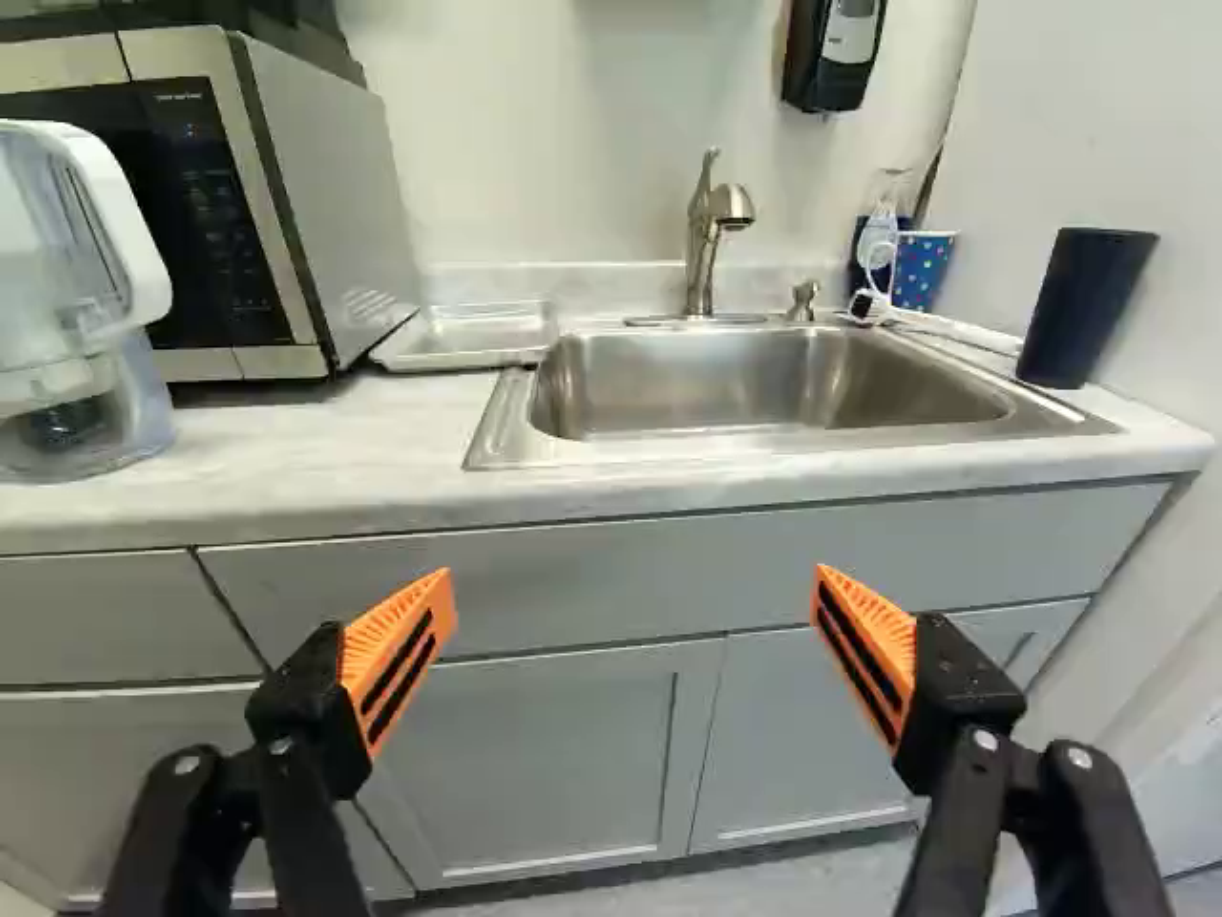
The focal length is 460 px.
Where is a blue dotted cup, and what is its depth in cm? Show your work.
Position in the image: (921, 268)
Endpoints: (894, 264), (945, 273)
Size in pixels = sqrt((945 - 894)**2 + (273 - 264)**2) = 52 px
Real size ~ 8.1 cm
Distance = focal length * real size / size in pixels = 460 * 8.1 / 52 = 71.7 cm
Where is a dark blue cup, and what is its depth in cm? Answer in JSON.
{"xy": [1087, 308], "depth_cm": 48.1}
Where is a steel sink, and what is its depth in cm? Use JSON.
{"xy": [764, 392], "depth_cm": 83.3}
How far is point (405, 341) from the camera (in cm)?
64.3
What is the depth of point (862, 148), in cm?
80.0
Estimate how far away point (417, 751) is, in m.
0.52
